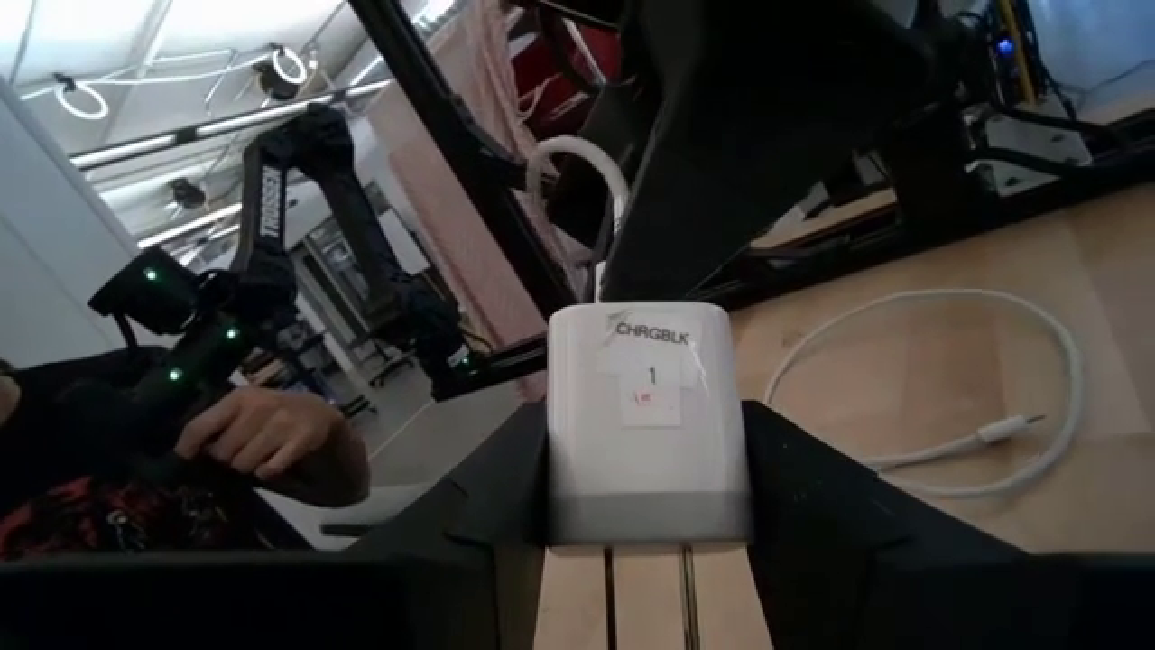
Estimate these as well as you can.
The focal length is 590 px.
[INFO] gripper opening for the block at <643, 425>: 1.2 inches.
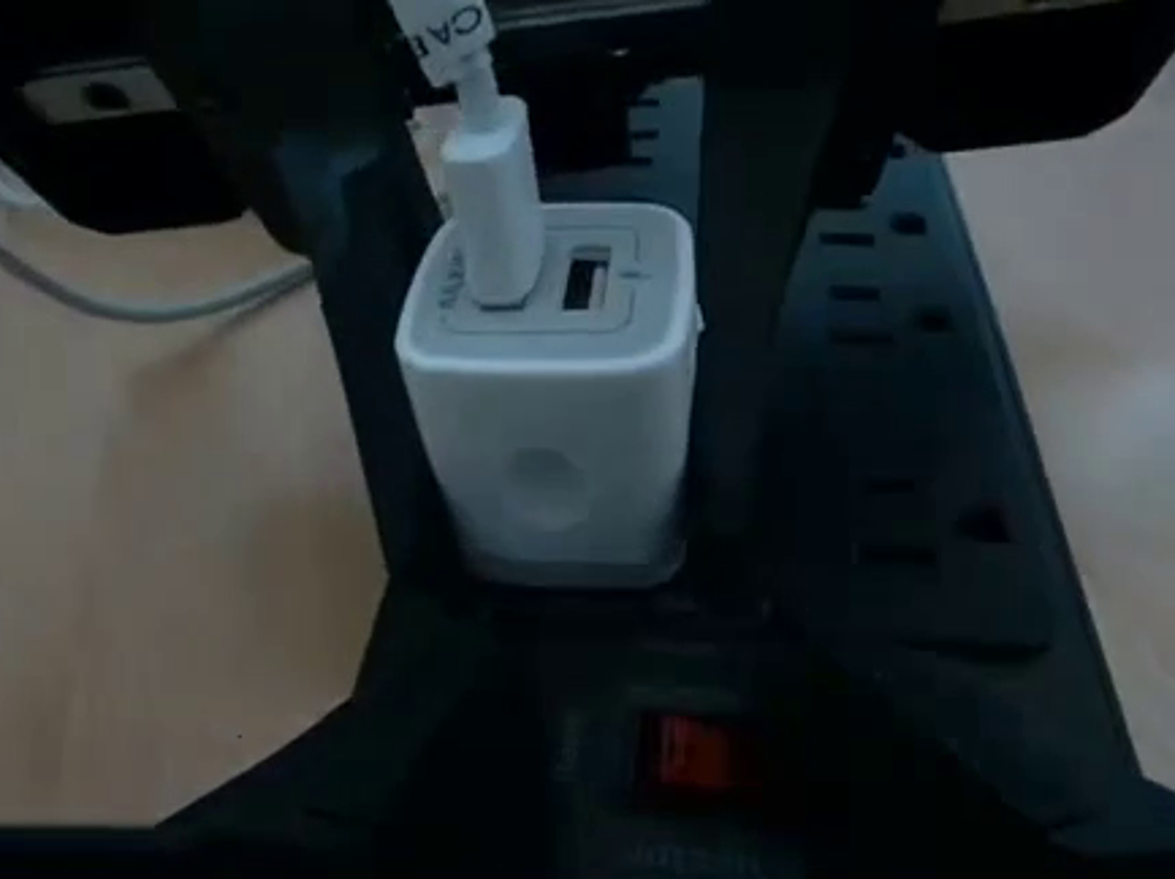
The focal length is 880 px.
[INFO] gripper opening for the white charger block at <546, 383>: 1.1 inches.
